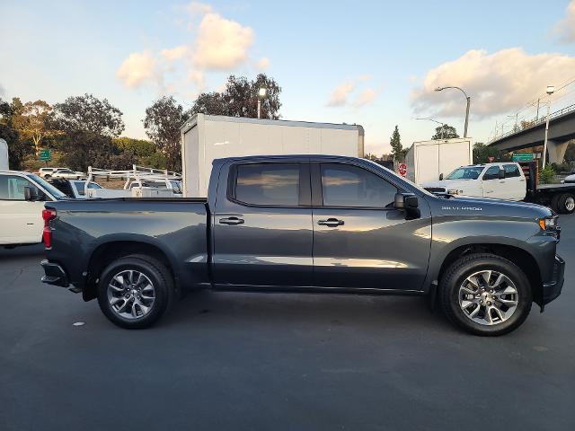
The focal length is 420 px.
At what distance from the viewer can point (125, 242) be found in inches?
187

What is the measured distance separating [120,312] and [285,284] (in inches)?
72.6

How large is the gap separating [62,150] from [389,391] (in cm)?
5070

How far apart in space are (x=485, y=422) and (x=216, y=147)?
9276mm

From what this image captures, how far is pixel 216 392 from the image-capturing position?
326 cm

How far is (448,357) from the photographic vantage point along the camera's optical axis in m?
3.87

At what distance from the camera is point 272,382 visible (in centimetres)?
342

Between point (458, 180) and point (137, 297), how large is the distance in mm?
13891

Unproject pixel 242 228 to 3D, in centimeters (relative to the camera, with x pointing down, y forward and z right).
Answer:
(14, 453, -49)

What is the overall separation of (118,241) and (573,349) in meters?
4.77

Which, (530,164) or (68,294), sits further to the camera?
(530,164)

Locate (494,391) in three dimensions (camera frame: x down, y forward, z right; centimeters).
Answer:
(136, 325, 159)

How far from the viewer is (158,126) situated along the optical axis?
35250 mm

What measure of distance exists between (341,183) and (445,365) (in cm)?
203

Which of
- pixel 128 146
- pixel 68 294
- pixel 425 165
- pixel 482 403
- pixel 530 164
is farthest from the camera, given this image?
pixel 128 146

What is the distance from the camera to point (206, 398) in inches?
125

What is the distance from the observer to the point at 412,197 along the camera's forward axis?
420 cm

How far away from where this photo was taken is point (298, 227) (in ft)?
14.6

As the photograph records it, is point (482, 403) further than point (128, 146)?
No

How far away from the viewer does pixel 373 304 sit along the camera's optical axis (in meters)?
5.51

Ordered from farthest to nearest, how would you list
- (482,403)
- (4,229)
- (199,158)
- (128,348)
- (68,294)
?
(199,158)
(4,229)
(68,294)
(128,348)
(482,403)

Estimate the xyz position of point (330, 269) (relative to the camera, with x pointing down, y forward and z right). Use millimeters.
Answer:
(569, 4422, 447)

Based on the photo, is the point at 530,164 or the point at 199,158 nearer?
the point at 199,158
